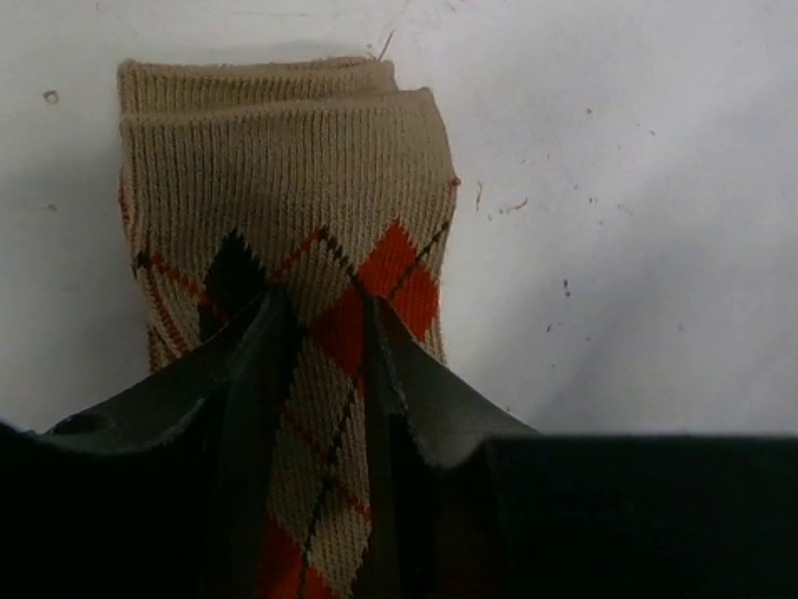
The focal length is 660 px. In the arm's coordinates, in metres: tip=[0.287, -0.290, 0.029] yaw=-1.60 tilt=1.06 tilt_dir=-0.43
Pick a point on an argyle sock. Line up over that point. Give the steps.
Argyle sock: pixel (318, 191)
Spot straight below the gripper: (321, 306)
Error right in the picture ~ -0.005 m
Error up in the picture ~ 0.025 m
Picture right, in the arm's axes = (cos(yaw), sin(yaw)) = (cos(-1.60), sin(-1.60)) = (-0.029, -1.000)
Picture up, in the arm's axes = (-sin(yaw), cos(yaw)) = (1.000, -0.029)
Move = error right * picture right + error up * picture up = -0.005 * (-0.029, -1.000) + 0.025 * (1.000, -0.029) = (0.025, 0.004) m
Goal = tip + move = (0.287, -0.290) + (0.025, 0.004) = (0.312, -0.286) m
Length of the move = sqrt(0.025**2 + 0.004**2) = 0.025 m
Already lined up (within 0.02 m)? 0.025 >= 0.02, so no
